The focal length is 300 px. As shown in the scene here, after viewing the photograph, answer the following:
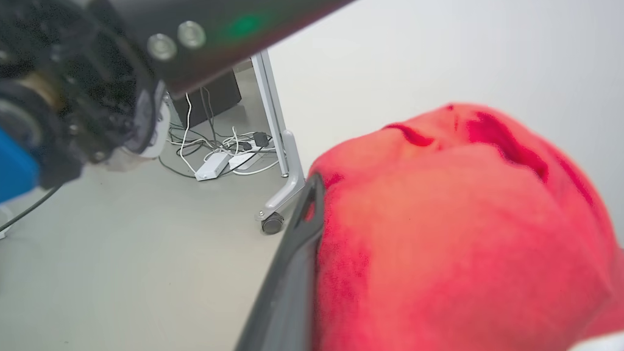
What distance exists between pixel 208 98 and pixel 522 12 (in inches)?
69.81

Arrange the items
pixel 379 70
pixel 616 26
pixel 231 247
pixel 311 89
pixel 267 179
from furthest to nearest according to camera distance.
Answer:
1. pixel 267 179
2. pixel 231 247
3. pixel 311 89
4. pixel 379 70
5. pixel 616 26

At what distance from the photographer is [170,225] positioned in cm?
101.7

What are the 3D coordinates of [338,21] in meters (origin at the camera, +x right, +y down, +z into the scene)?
(0.055, -0.323, 0.614)

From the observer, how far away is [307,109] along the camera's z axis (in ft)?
2.607

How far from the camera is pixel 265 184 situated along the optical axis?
1128 millimetres

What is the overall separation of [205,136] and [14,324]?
110.9cm

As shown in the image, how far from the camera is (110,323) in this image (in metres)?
0.711

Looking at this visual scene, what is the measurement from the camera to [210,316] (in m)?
0.676

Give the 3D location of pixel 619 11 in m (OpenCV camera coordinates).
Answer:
(0.424, -0.227, 0.360)

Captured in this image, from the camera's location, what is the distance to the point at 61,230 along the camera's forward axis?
1.119m

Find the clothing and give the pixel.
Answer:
(460,243)

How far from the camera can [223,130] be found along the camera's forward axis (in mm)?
1692

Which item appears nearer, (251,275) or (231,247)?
(251,275)

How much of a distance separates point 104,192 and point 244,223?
0.767 metres

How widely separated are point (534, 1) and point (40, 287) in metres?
1.330

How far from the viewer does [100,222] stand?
43.98 inches

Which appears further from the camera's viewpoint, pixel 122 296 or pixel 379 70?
pixel 122 296
